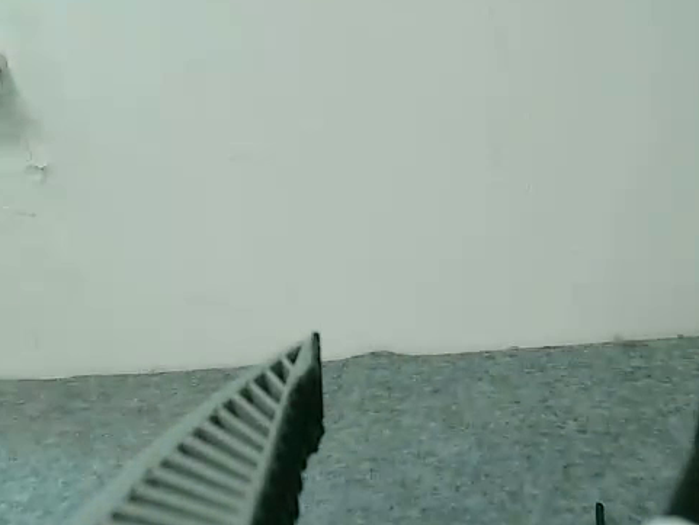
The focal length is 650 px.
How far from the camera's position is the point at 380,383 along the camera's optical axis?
19.78 inches

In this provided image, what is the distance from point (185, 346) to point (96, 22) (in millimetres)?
265

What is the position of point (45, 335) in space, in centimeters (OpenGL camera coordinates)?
(-26.2, -6.2, -59.0)

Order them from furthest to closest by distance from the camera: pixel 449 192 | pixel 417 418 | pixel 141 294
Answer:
pixel 141 294
pixel 449 192
pixel 417 418

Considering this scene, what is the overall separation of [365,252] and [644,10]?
26.0 cm

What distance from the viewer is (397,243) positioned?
50.7 centimetres

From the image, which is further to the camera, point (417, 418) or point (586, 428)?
point (417, 418)

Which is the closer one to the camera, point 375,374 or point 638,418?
point 638,418

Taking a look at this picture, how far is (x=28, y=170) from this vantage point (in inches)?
21.16

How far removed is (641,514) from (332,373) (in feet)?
0.83

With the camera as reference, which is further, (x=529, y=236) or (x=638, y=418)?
(x=529, y=236)

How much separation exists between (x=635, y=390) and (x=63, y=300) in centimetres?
46.0

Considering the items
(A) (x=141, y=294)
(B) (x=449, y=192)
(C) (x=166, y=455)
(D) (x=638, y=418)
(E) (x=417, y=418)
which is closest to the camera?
(C) (x=166, y=455)

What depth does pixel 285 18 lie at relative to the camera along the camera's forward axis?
1.514 feet

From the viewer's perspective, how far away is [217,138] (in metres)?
0.50

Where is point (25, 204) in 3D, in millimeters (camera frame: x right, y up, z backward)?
(-261, 47, -548)

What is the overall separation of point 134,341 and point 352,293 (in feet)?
0.64

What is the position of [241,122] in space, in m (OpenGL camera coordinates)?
(-0.080, 0.105, -0.494)

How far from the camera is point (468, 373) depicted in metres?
0.49

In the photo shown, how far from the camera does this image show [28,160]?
0.53 m

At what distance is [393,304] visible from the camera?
526 millimetres

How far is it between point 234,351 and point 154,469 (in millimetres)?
482

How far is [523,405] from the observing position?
1.469 ft
